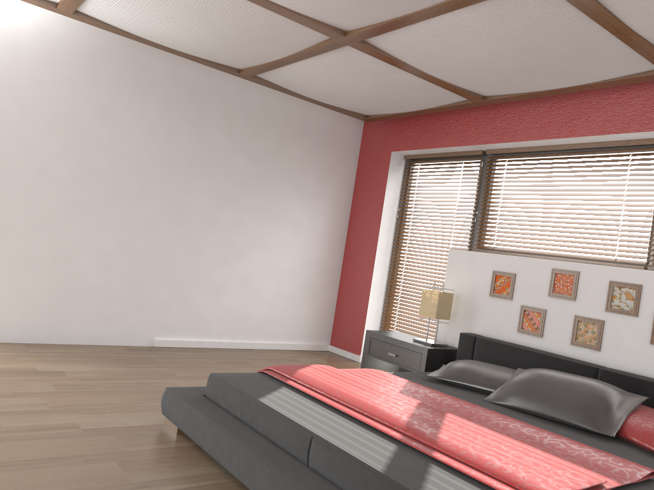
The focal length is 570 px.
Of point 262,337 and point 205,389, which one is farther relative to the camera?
point 262,337

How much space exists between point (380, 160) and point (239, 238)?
1636 mm

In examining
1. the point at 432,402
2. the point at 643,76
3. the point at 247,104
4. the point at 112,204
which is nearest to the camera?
the point at 432,402

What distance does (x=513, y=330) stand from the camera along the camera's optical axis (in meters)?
4.15

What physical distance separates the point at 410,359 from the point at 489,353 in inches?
23.3

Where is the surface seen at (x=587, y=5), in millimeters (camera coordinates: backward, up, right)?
(-2704, 1145, 1243)

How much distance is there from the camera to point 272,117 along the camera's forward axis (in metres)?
5.34

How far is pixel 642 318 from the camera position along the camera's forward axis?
11.3ft

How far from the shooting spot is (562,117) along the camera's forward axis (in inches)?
164

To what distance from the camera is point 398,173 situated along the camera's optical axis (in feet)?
18.6

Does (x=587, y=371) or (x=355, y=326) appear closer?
(x=587, y=371)

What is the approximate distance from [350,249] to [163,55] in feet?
8.47

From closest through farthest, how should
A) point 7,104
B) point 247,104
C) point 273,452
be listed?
1. point 273,452
2. point 7,104
3. point 247,104

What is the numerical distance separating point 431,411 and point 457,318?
6.80 ft

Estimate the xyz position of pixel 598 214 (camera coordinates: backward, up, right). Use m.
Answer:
(-4.05, 0.22, 1.94)

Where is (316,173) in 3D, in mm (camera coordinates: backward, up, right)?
(-5688, 715, -106)

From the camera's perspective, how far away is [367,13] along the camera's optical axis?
124 inches

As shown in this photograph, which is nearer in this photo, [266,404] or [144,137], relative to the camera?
[266,404]

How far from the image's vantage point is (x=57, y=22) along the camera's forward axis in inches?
165

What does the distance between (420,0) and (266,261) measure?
3.08 meters

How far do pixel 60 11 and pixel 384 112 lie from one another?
2.73 m

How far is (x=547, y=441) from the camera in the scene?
2447 mm

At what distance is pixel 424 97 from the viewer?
14.8 ft
